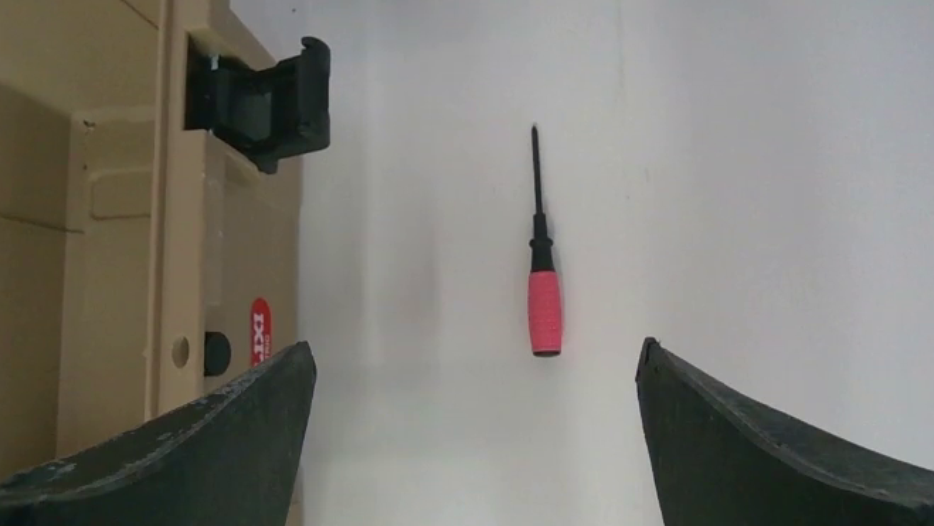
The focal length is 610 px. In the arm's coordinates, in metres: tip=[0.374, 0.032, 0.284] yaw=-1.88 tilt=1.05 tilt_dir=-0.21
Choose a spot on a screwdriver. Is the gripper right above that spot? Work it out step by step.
Screwdriver: at (544, 316)
Where the gripper would land: (547, 373)
Offset right in the image ≈ 0.000 m
Offset up in the image ≈ 0.036 m
Image right, in the arm's axes = (cos(yaw), sin(yaw)) = (cos(-1.88), sin(-1.88)) = (-0.304, -0.953)
Image up, in the arm's axes = (-sin(yaw), cos(yaw)) = (0.953, -0.304)
Move = offset right × image right + offset up × image up = 0.000 × (-0.304, -0.953) + 0.036 × (0.953, -0.304) = (0.034, -0.011) m
Goal = tip + move = (0.374, 0.032) + (0.034, -0.011) = (0.408, 0.021) m
Length of the move = √(0.034² + (-0.011)²) = 0.036 m
Lined up (within 0.02 m)? 0.036 ≥ 0.02, so no
